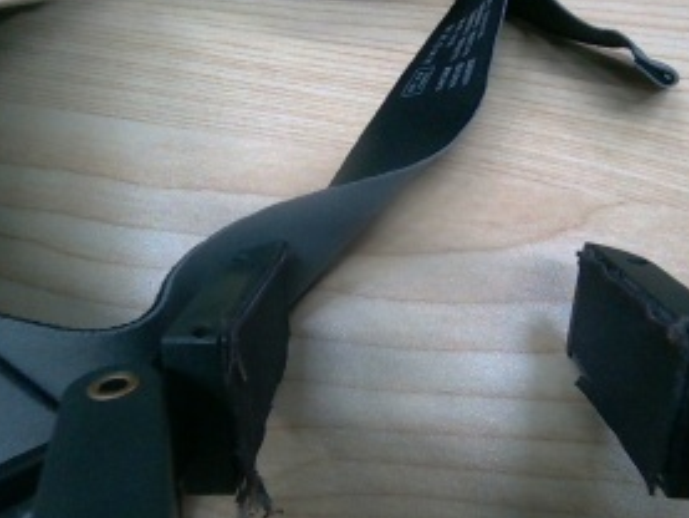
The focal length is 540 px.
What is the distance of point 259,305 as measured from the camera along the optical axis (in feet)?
0.256

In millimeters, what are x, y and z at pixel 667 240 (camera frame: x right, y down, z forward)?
(73, -4, 117)

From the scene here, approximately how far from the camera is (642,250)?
0.116 meters

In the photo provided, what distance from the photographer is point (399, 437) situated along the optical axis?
3.92 inches

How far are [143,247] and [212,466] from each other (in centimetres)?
6.6

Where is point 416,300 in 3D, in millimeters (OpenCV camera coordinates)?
(15, 9, 113)

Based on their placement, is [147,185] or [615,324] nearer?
[615,324]

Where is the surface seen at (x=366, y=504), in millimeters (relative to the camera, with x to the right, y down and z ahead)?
(4, 43, 95)

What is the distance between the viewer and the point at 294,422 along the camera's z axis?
102mm

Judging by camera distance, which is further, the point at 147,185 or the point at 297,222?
the point at 147,185

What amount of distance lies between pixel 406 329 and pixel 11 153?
10.8 centimetres

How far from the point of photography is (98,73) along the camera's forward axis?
153mm

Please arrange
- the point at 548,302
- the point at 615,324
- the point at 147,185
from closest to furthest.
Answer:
the point at 615,324
the point at 548,302
the point at 147,185

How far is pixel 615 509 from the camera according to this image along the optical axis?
0.091 m

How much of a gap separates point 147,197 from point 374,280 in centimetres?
5.8

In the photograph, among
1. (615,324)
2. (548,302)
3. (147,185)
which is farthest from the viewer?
(147,185)

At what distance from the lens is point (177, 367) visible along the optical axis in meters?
0.067

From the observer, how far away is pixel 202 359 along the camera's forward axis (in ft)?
0.217

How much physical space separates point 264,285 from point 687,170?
0.108 metres

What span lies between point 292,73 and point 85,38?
6.3 cm

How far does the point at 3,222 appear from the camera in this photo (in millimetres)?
129

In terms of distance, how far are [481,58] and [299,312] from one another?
78mm

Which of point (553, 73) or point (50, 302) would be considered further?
point (553, 73)
